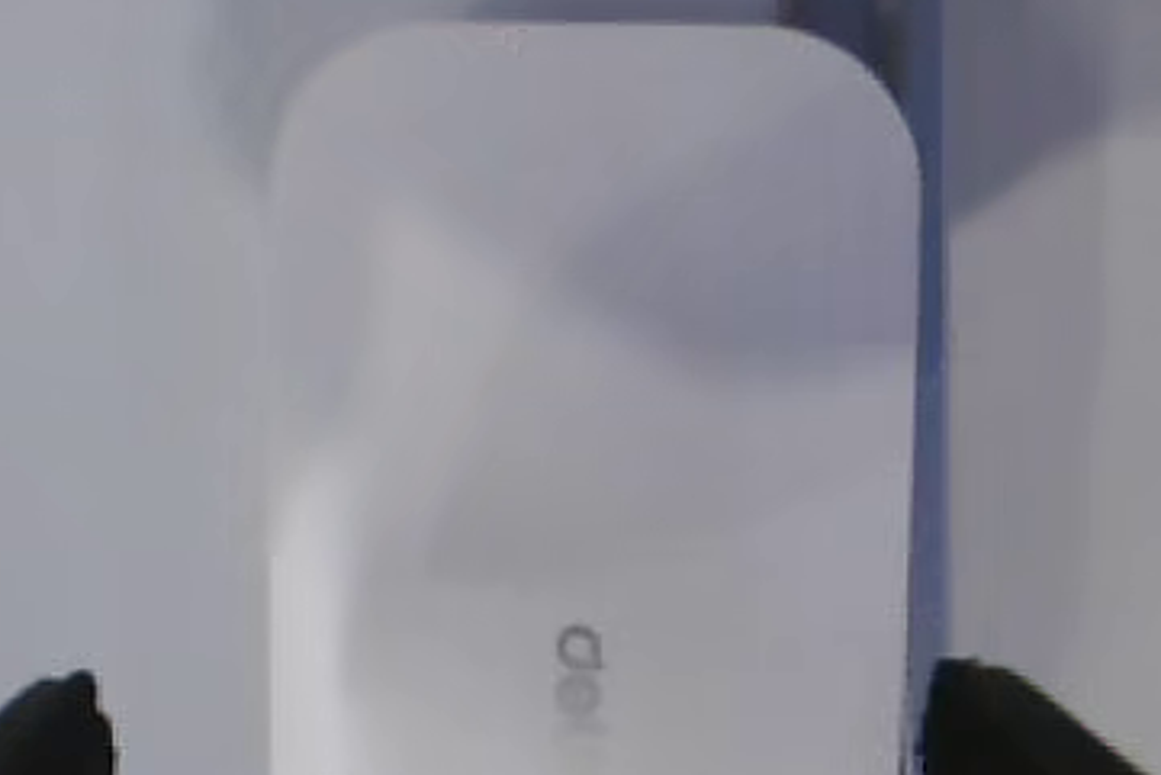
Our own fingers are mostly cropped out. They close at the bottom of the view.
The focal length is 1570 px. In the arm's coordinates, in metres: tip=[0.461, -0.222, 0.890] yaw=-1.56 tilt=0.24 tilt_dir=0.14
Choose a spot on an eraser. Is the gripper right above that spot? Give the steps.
Eraser: at (596, 631)
Spot straight below the gripper: (510, 651)
Gap right in the picture ≈ 0.008 m
Gap up in the picture ≈ 0.002 m
Picture right, in the arm's axes = (cos(yaw), sin(yaw)) = (cos(-1.56), sin(-1.56)) = (0.011, -1.000)
Picture up, in the arm's axes = (-sin(yaw), cos(yaw)) = (1.000, 0.011)
Move = gap right * picture right + gap up * picture up = 0.008 * (0.011, -1.000) + 0.002 * (1.000, 0.011) = (0.002, -0.008) m
Goal = tip + move = (0.461, -0.222) + (0.002, -0.008) = (0.463, -0.230) m
Distance to move = sqrt(0.002^2 + (-0.008)^2) = 0.008 m
Lined up (within 0.02 m)? 0.008 < 0.02, so yes
